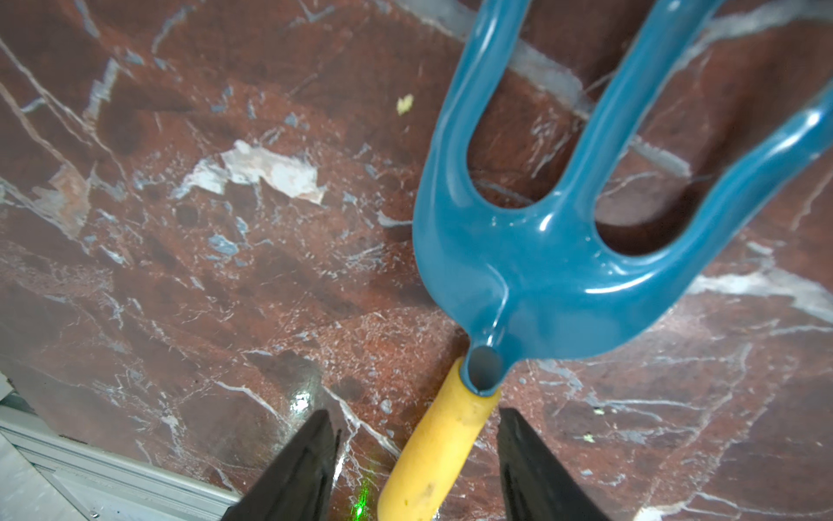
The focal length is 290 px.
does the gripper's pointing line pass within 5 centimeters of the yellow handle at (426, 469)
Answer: Yes
